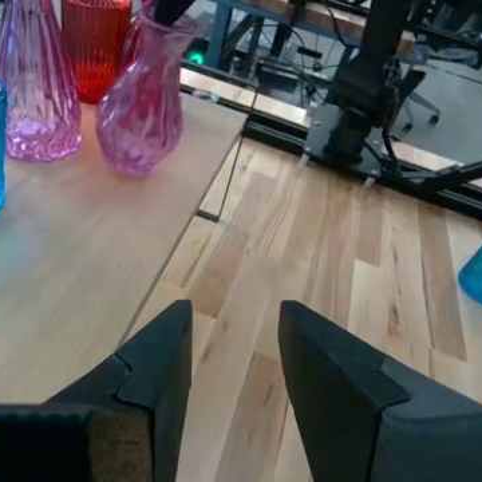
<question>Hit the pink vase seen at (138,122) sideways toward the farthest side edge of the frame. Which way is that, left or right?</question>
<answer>right</answer>
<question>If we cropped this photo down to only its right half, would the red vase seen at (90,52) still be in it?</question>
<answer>no</answer>
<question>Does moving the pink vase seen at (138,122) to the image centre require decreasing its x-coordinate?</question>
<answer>no</answer>
